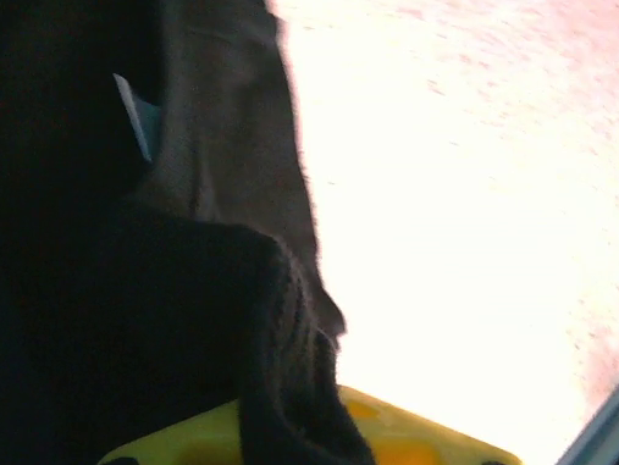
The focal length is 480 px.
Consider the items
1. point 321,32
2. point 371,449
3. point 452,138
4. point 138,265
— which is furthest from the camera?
point 452,138

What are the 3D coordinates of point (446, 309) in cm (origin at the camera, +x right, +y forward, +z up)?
(7.0, 24.5, -4.0)

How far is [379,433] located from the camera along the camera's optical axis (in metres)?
0.071

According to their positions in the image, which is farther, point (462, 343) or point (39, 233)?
point (462, 343)

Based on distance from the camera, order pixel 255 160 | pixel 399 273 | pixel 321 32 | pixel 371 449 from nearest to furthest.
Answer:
pixel 371 449 < pixel 255 160 < pixel 321 32 < pixel 399 273

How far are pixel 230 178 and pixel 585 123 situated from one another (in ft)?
0.930

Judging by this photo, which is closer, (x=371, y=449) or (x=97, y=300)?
(x=371, y=449)

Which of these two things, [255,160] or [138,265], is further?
[255,160]

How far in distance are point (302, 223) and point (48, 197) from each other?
0.306 ft

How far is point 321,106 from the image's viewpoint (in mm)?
202

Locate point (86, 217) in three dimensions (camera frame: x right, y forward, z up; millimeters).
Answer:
(-66, 140, 4)

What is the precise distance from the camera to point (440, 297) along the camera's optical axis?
0.797 feet

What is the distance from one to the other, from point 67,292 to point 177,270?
0.143ft

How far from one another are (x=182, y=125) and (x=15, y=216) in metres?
0.057

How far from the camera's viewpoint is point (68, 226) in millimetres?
137

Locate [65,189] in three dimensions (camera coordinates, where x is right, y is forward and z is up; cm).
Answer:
(-7.2, 13.8, 1.3)

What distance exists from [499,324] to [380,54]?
0.164m

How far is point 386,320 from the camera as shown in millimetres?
221

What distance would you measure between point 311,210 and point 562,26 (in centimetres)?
24.7

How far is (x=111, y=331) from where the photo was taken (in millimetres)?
134

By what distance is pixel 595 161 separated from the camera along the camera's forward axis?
34.3 cm

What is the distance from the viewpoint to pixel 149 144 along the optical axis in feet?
0.489

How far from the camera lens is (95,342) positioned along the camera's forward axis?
0.134 m
